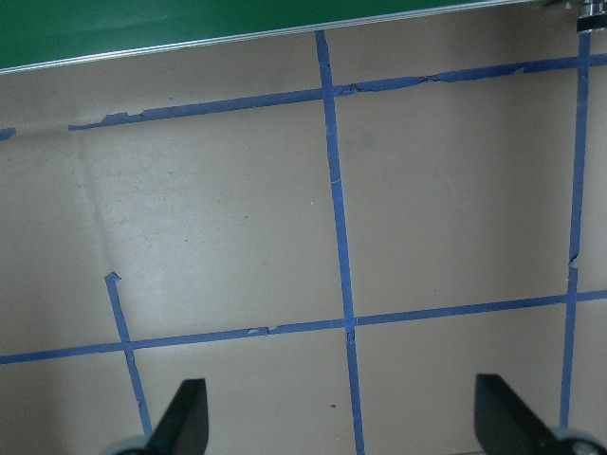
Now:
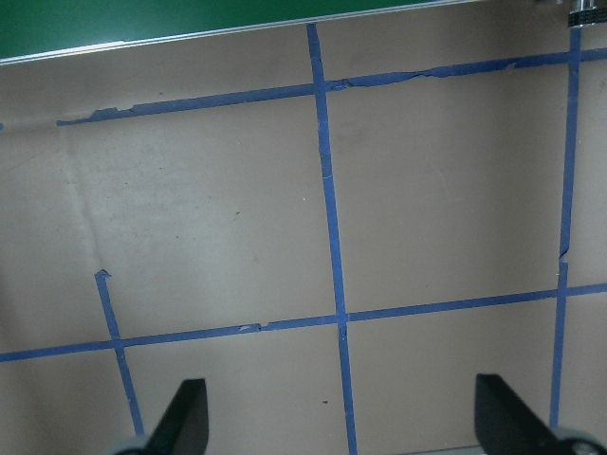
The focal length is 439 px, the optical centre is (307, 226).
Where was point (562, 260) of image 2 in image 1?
[572, 265]
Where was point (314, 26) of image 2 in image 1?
[322, 32]
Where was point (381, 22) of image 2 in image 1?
[389, 27]
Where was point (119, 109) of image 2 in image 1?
[129, 114]
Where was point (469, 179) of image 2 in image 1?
[477, 184]
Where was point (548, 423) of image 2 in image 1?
[555, 426]
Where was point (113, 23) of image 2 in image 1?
[124, 30]
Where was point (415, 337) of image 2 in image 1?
[423, 342]
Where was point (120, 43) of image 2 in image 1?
[129, 50]
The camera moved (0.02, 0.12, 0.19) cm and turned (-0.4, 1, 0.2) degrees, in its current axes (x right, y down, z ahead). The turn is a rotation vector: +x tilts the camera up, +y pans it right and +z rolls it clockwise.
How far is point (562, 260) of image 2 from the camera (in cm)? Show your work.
Same point in image 1: (572, 265)
Lens distortion: small
Without the rotation = (572, 265) rotated by (0.4, -1, -0.2) degrees = (562, 261)
Shift in y = 261 - 260 = 1 px, too small to triangulate
Depth ~ 46.7 cm
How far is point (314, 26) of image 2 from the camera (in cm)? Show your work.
Same point in image 1: (322, 32)
Lens distortion: small
Without the rotation = (322, 32) rotated by (0.4, -1, -0.2) degrees = (314, 28)
Shift in y = 28 - 26 = 2 px, too small to triangulate
Depth ~ 39.7 cm
